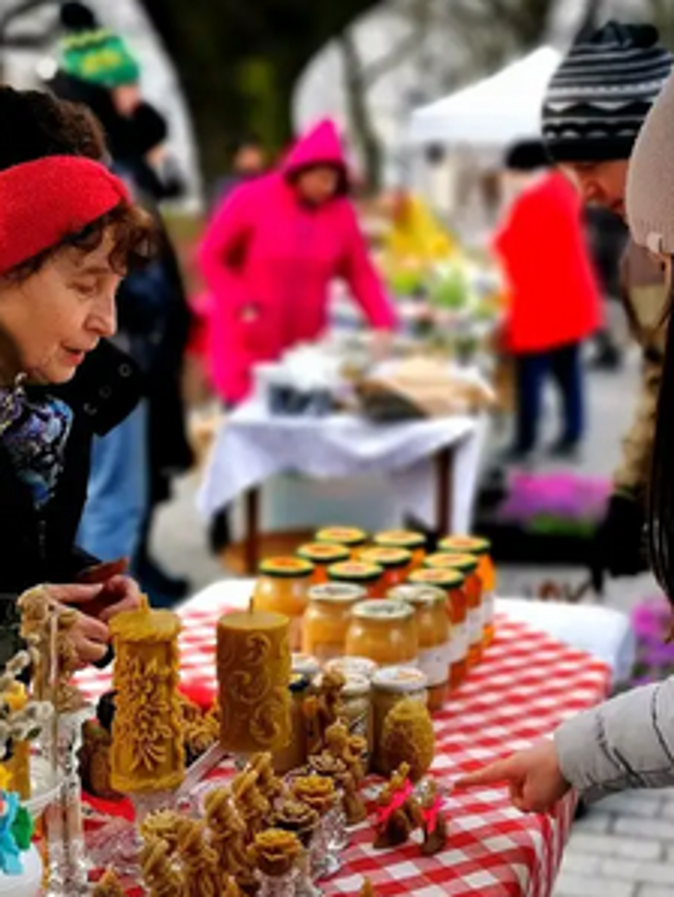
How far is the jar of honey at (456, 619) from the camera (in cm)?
241.2
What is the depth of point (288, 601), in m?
2.453
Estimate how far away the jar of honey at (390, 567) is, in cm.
252.0
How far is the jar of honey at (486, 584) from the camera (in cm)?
266.0
